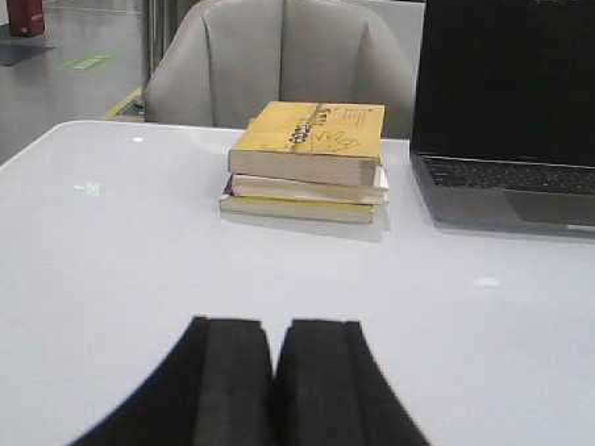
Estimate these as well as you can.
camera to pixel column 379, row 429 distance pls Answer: It's roughly 0.084 m from the lens.
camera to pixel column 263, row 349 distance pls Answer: It's roughly 0.104 m from the lens.
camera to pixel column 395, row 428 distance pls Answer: It's roughly 0.085 m from the lens.
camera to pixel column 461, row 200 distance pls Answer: It's roughly 0.686 m from the lens.
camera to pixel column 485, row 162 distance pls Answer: It's roughly 0.806 m from the lens.
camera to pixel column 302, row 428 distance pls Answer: It's roughly 0.083 m from the lens.
